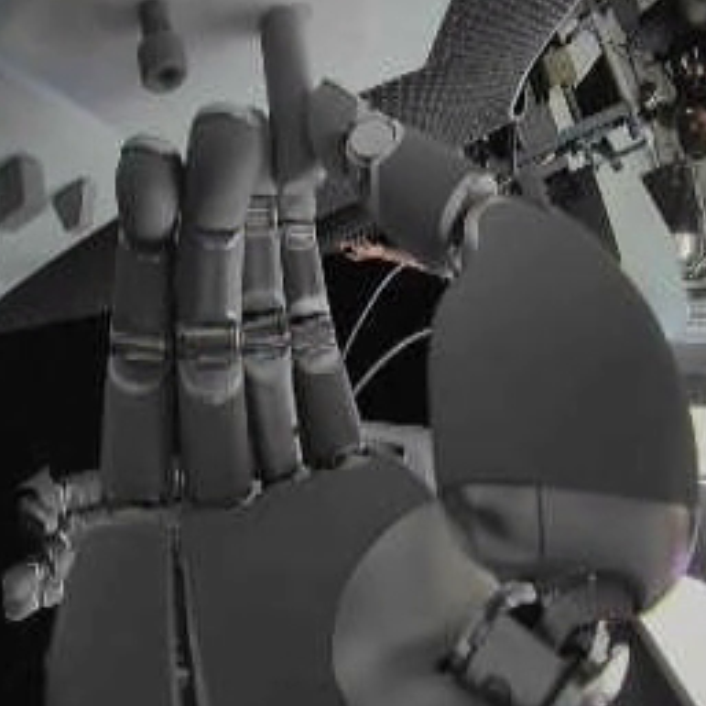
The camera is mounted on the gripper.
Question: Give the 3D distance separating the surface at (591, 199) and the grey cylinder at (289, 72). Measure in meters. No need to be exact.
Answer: 1.37

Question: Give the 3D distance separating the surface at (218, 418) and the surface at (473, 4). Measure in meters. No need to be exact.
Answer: 0.22

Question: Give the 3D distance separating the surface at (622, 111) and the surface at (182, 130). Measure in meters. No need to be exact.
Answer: 1.36

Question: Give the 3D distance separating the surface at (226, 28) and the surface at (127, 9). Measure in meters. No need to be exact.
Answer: 0.04

